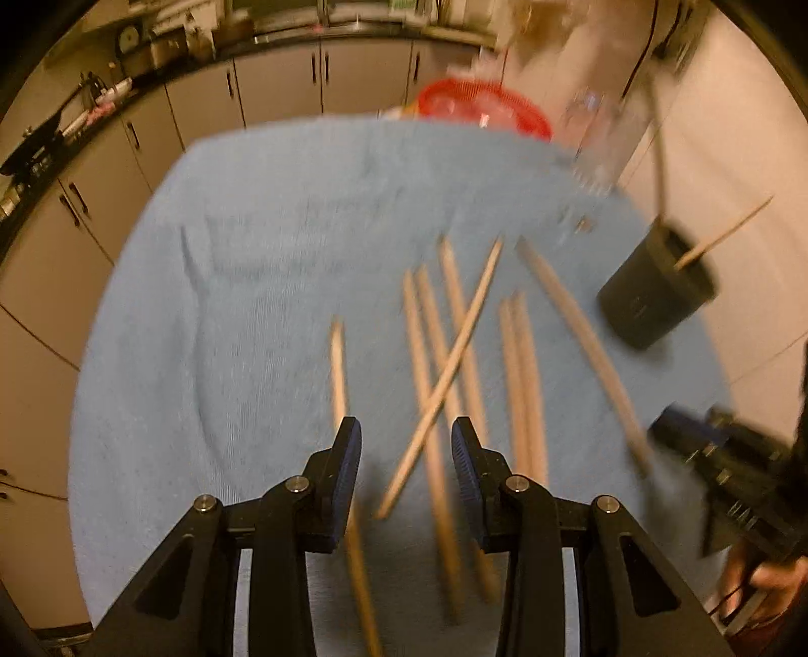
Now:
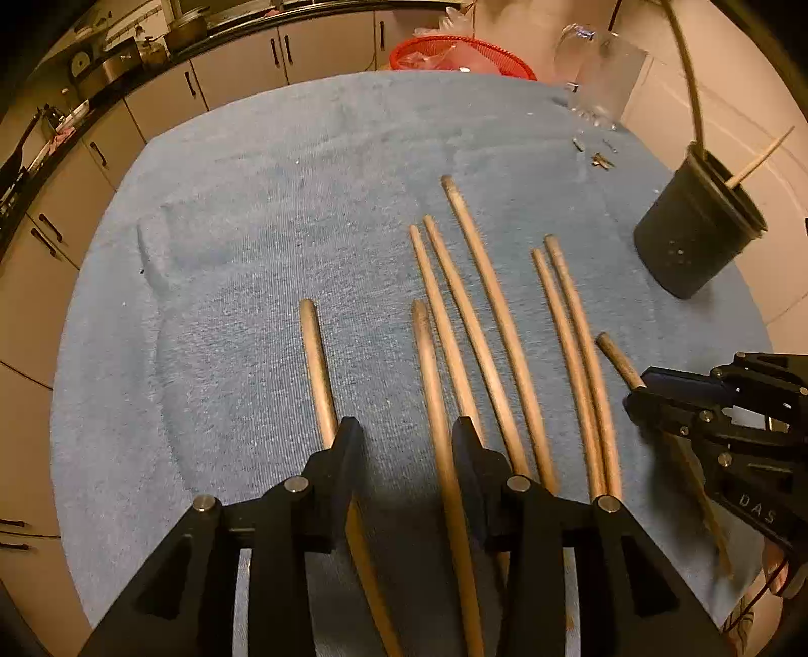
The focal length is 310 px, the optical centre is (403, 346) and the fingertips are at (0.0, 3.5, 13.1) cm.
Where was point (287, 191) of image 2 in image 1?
[315, 224]
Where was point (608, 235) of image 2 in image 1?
[573, 292]
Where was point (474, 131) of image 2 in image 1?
[476, 190]
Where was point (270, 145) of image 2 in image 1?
[303, 178]
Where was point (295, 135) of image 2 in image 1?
[325, 172]
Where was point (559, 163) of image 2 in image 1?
[544, 225]
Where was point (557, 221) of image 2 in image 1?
[529, 278]
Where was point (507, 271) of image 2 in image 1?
[477, 318]
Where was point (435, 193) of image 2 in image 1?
[433, 246]
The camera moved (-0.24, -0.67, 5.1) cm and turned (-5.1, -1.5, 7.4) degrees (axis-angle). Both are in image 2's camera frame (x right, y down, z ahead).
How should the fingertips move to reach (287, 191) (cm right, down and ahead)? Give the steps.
In image 1: (315, 224)
Lens distortion: too large to triangulate
Depth ~ 18.6 cm
Right of the camera ~ -8.1 cm
Down from the camera ~ -10.8 cm
From the fingertips = (right, down, depth) - fingertips = (-8.1, -10.8, 18.6) - (0.0, 3.5, 13.1) = (-8.1, -14.3, 5.5) cm
Would the fingertips close on that exact spot? no
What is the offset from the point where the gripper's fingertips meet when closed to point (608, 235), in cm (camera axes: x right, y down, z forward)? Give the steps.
In image 1: (573, 292)
Lens distortion: too large to triangulate
Depth ~ 18.4 cm
Right of the camera ~ 15.4 cm
Down from the camera ~ -8.3 cm
From the fingertips = (right, down, depth) - fingertips = (15.4, -8.3, 18.4) - (0.0, 3.5, 13.1) = (15.4, -11.8, 5.3) cm
Would the fingertips close on that exact spot? no
